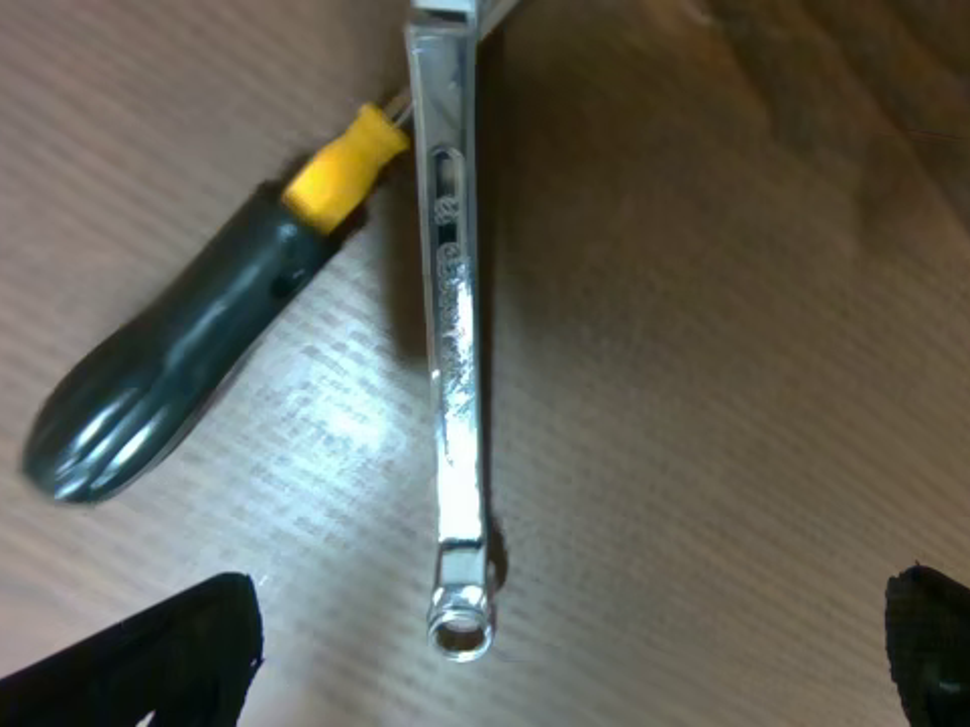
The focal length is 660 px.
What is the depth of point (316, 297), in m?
0.140
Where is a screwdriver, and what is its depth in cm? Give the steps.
Position in the image: (130, 400)
Edges: (40, 490), (401, 129)
Span in pixels = √((401 - 40)² + (490 - 129)²) = 511 px
Actual span ≈ 10.0 cm
Distance from the camera = focal length × actual span / span in pixels = 660 × 10.0 / 511 = 12.9 cm
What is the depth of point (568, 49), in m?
0.128
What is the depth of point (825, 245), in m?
0.144
